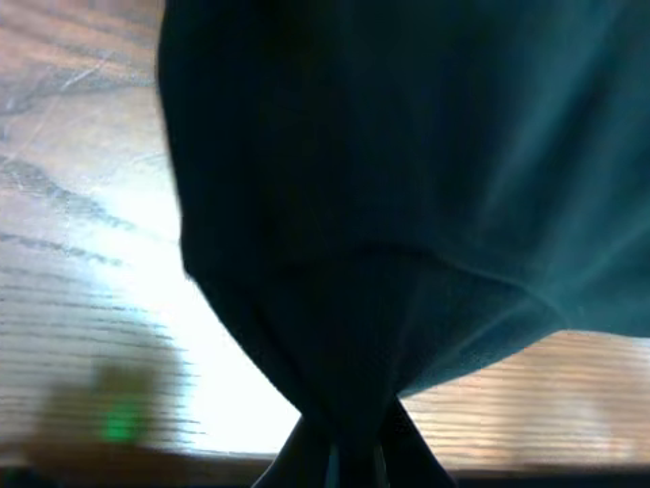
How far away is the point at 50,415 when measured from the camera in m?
0.21

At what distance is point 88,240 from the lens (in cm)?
19.6

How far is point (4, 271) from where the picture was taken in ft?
0.63

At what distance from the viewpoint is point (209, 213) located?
197 millimetres

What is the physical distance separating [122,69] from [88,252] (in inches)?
3.08

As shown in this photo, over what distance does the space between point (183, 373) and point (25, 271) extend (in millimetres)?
82

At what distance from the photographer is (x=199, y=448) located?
23.6 cm

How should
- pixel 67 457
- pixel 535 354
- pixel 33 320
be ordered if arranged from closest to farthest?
pixel 33 320
pixel 67 457
pixel 535 354

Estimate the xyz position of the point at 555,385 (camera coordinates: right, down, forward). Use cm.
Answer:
(14.9, 9.1, 27.2)

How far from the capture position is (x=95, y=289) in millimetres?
202

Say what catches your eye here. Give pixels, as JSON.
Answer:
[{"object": "fabric", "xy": [461, 176]}]

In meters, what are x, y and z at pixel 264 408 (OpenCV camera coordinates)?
(-0.032, 0.088, 0.236)

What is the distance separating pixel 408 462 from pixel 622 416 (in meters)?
0.32

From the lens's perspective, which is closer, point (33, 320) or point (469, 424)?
point (33, 320)

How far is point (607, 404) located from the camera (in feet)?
0.94

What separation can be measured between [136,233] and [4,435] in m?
0.12

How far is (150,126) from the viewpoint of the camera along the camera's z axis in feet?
0.61

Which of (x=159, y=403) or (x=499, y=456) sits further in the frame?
(x=499, y=456)
